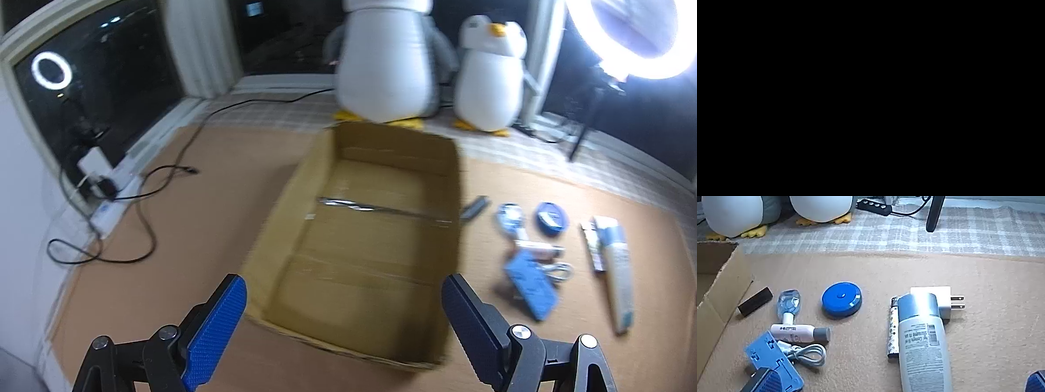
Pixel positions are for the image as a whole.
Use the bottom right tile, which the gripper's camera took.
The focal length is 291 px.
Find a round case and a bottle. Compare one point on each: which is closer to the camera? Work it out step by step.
Round case: pixel (842, 300), depth ~ 34.9 cm
Bottle: pixel (926, 370), depth ~ 25.8 cm
Comparison: 25.8 < 34.9
Closer: bottle
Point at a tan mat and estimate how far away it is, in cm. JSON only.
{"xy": [1041, 317], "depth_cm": 32.9}
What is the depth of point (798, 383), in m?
0.276
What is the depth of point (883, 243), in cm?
45.2
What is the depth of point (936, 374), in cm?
25.6
